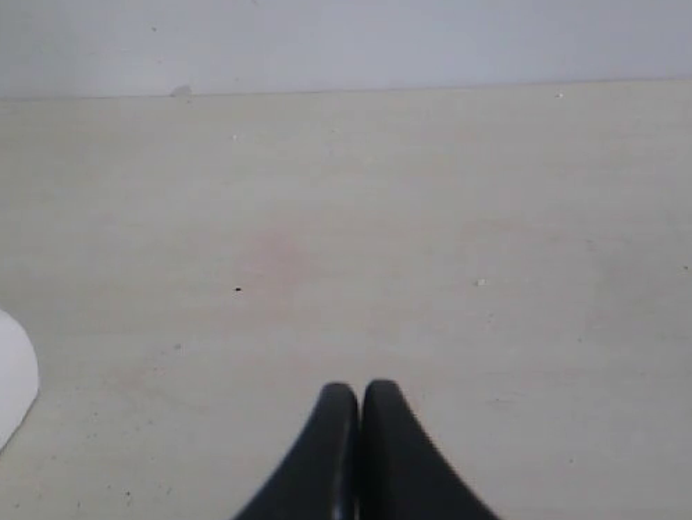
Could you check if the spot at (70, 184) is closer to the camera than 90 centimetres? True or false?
true
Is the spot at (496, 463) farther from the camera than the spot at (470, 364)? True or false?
false
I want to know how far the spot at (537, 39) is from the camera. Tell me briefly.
The depth of the spot at (537, 39) is 61.2 centimetres.
